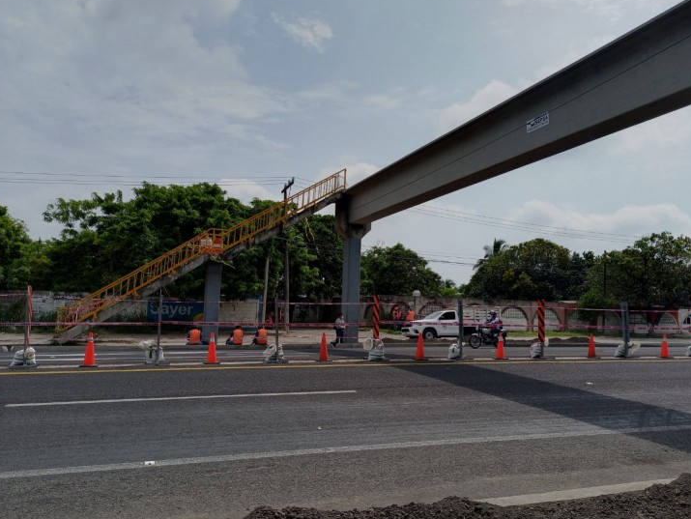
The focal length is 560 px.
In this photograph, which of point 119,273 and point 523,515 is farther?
point 119,273

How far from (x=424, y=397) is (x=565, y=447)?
10.6 feet

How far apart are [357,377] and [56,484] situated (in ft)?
24.0

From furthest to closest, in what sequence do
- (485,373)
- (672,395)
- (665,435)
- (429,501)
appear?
(485,373)
(672,395)
(665,435)
(429,501)

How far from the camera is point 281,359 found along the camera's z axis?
1438 centimetres

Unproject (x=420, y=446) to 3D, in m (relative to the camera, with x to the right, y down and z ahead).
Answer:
(0.91, 2.24, 6.68)

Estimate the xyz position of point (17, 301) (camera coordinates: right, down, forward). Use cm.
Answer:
(-1545, 196, 2630)

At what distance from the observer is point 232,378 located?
11415 mm

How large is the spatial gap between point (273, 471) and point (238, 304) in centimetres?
2869

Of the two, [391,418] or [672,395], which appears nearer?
[391,418]

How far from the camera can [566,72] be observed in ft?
41.6

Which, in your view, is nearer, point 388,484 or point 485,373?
point 388,484

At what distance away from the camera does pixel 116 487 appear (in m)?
5.09

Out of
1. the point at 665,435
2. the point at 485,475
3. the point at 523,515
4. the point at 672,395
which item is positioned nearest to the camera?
the point at 523,515

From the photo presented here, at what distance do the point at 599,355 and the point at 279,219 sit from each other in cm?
1422

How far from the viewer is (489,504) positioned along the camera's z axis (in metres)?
4.36

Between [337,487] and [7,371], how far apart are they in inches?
379

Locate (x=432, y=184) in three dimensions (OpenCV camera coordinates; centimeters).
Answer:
(296, -256, 1888)

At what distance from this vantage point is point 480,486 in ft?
17.4

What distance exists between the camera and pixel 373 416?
8.24m

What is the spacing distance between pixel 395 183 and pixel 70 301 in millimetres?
15790

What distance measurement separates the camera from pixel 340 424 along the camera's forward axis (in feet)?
25.2

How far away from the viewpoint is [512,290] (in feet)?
183
